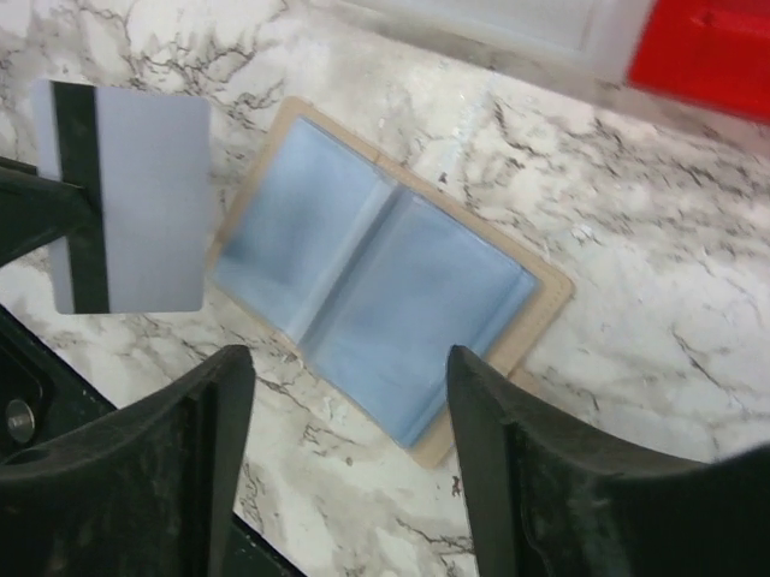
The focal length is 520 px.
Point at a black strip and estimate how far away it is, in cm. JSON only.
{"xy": [75, 99], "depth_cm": 16.3}
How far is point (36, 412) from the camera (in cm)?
34.3
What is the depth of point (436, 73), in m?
0.224
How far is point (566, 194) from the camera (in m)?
0.206
